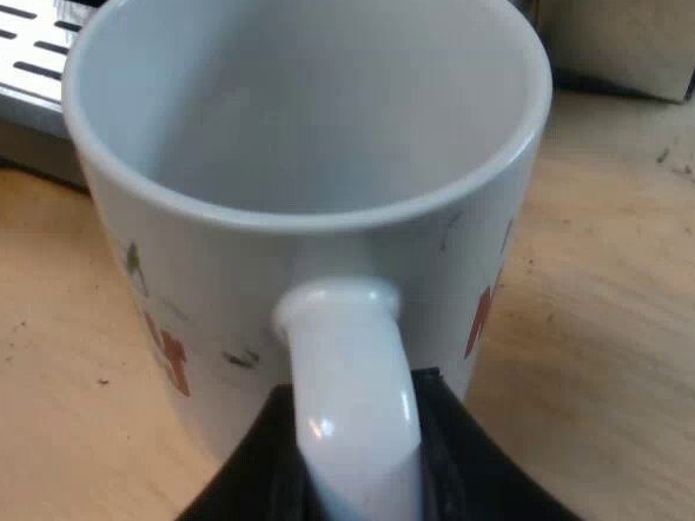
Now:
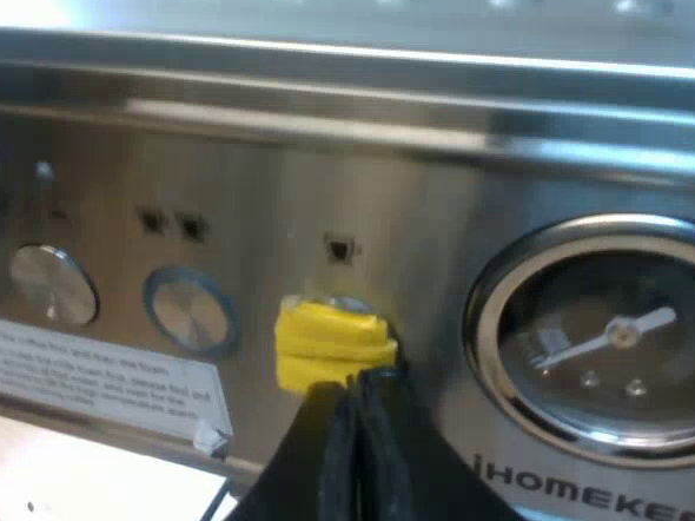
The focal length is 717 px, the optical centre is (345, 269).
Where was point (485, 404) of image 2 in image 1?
out of view
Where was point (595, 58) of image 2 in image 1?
out of view
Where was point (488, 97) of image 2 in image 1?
out of view
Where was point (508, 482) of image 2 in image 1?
out of view
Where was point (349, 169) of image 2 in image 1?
out of view
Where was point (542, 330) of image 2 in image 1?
out of view
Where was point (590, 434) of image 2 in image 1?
out of view
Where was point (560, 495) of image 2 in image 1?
out of view
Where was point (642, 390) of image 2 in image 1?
out of view
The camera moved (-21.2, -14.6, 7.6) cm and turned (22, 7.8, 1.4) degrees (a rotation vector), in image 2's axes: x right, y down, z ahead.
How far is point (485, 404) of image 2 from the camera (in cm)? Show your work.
In image 1: out of view, so can't triangulate
Depth ≈ 12.8 cm
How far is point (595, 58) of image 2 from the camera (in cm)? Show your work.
In image 1: out of view, so can't triangulate
Depth ≈ 9.8 cm
